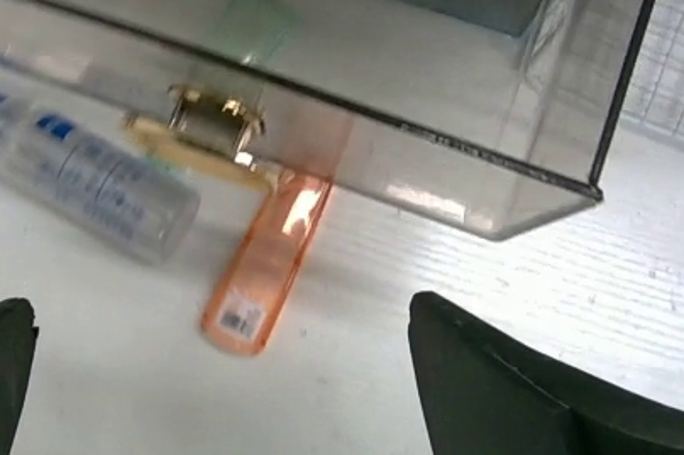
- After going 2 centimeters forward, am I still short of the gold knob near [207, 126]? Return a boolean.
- true
